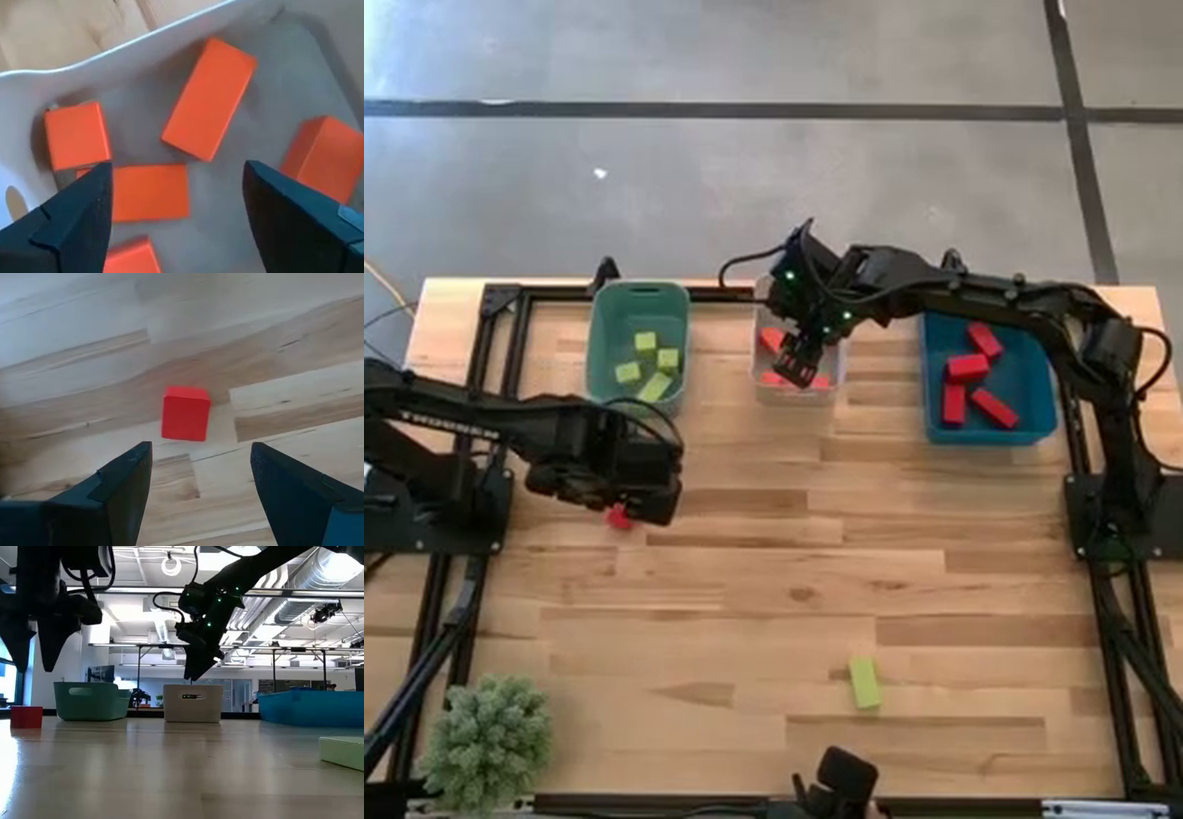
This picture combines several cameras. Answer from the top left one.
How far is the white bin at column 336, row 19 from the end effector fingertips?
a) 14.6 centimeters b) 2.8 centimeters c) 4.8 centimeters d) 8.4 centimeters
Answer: a
